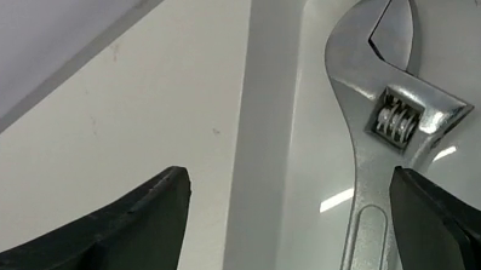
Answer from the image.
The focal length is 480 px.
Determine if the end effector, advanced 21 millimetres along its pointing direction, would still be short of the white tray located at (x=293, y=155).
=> Yes.
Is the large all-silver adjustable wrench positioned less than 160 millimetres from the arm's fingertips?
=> Yes.
